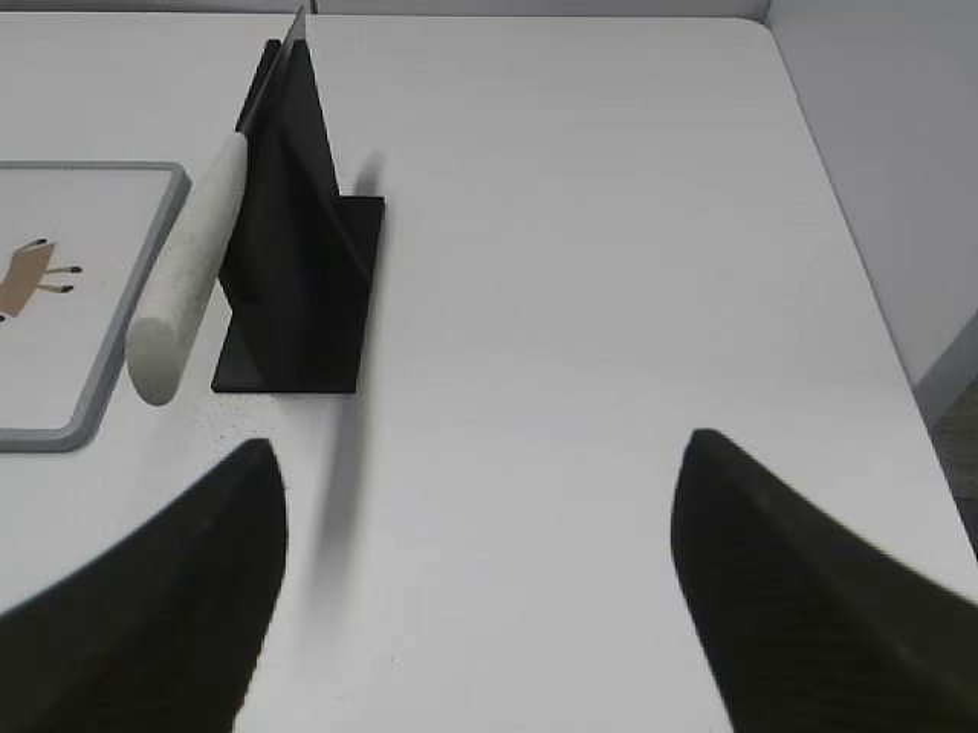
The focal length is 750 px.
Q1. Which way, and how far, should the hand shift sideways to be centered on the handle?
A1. 104 mm to the left

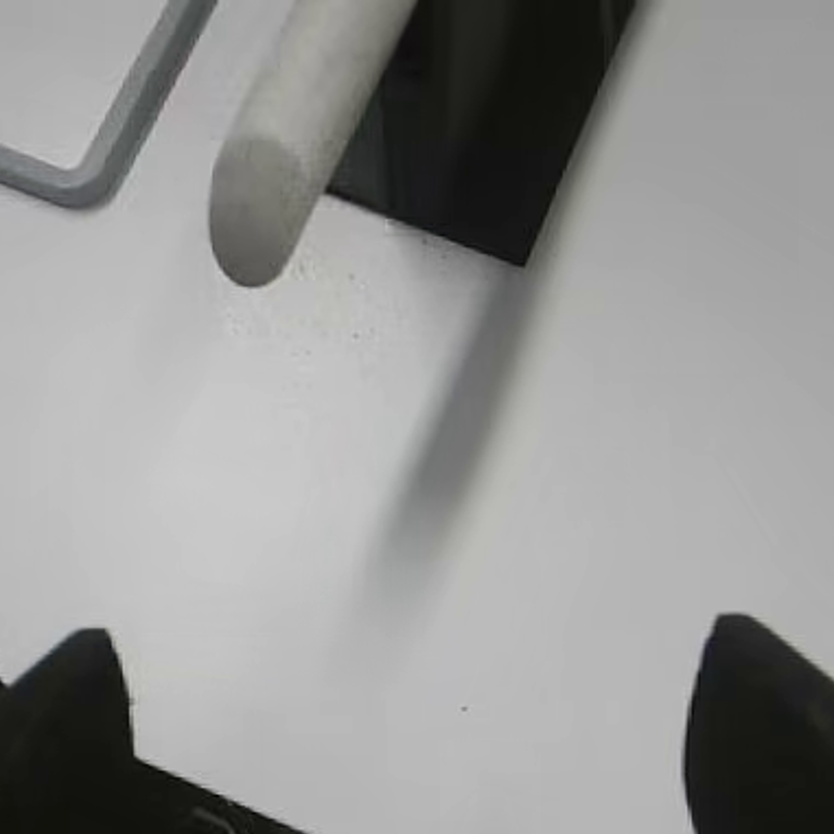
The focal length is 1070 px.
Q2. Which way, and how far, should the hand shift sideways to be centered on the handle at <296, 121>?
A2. 17 mm to the left

